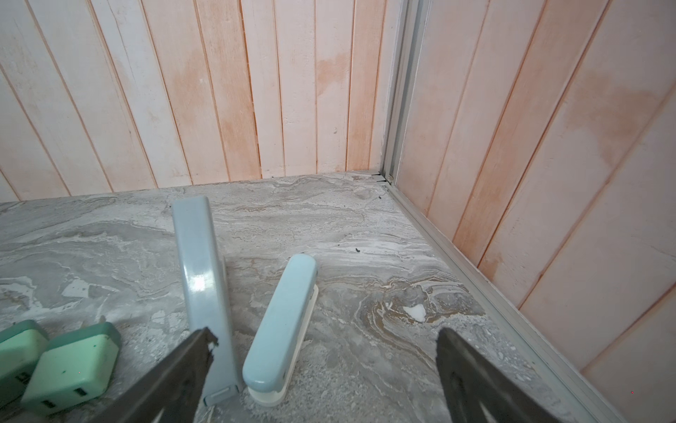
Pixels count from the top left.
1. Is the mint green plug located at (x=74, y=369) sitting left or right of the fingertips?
left
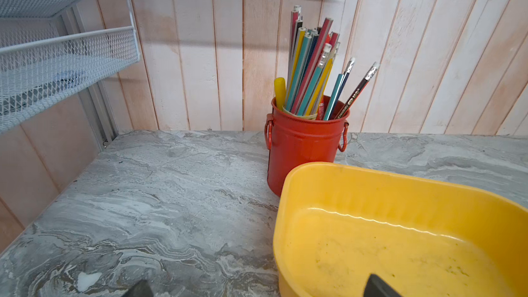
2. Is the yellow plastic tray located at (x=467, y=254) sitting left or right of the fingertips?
right
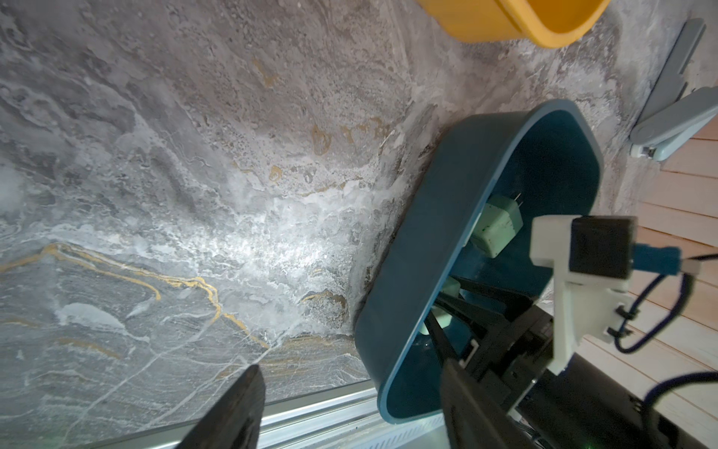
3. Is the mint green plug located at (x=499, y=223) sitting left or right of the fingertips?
right
